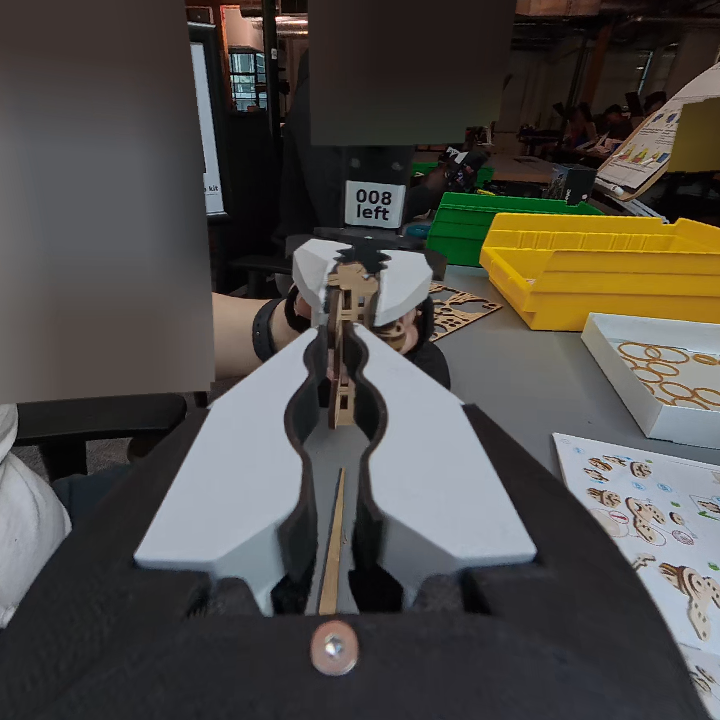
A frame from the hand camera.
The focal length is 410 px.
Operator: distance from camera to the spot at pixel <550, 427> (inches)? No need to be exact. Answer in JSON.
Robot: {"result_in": 14}
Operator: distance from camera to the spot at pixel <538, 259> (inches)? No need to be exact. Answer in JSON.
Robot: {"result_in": 26}
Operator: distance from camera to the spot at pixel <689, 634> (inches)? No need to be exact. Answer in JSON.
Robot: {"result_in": 8}
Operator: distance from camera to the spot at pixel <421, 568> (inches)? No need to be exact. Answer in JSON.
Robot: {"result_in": 3}
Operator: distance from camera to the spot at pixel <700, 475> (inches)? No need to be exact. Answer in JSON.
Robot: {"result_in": 12}
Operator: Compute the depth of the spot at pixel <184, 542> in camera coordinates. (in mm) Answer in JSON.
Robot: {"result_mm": 65}
